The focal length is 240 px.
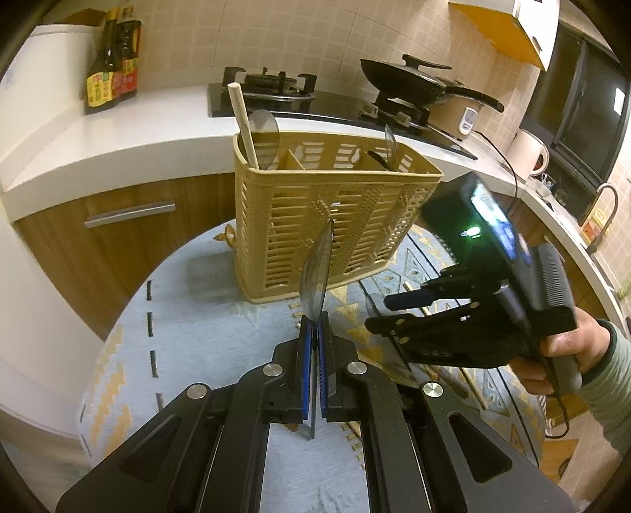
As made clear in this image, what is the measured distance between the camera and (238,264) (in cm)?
24.1

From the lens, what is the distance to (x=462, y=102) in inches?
26.87

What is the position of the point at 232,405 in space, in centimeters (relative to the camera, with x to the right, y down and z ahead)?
(-2.5, 4.3, 6.1)

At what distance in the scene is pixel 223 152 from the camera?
24.7cm

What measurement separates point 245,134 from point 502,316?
173 mm

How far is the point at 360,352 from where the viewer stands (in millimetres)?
224

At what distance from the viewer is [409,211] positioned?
225 mm

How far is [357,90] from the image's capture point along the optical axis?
782 mm

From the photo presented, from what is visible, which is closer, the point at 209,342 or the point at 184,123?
the point at 209,342

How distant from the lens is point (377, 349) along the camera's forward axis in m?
0.229

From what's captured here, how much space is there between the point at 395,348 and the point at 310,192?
0.180 m

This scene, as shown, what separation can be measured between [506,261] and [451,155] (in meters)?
0.506

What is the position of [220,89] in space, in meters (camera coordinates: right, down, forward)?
(-0.224, -0.406, 0.434)

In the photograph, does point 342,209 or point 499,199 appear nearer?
point 342,209

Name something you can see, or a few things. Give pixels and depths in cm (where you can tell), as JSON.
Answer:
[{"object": "kettle", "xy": [529, 154]}, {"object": "clear grey plastic spoon", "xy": [316, 272]}, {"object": "tan slotted utensil basket", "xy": [338, 220]}, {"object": "black wok", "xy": [410, 79], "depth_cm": 47.2}, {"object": "wooden chopstick", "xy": [243, 122], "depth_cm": 10.5}]

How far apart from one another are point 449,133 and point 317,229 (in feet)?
3.230

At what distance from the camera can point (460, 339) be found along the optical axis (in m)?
0.121
